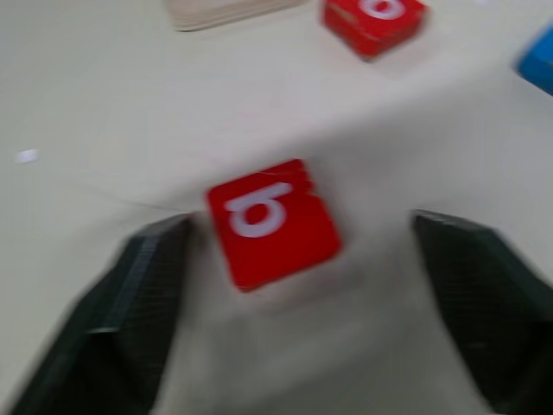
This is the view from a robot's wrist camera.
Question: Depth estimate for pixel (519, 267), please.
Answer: approximately 6.6 cm

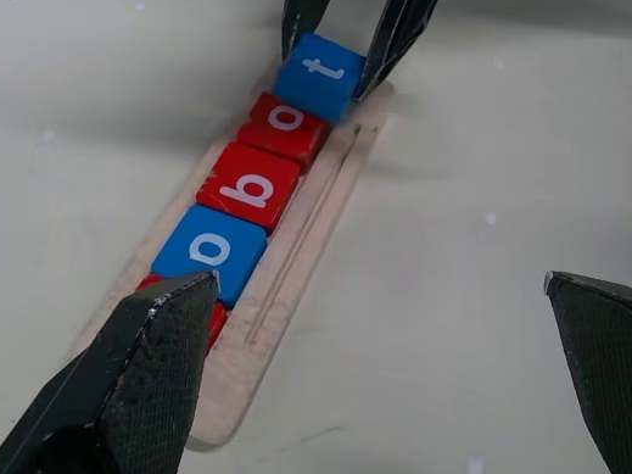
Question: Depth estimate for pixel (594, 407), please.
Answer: approximately 8.0 cm

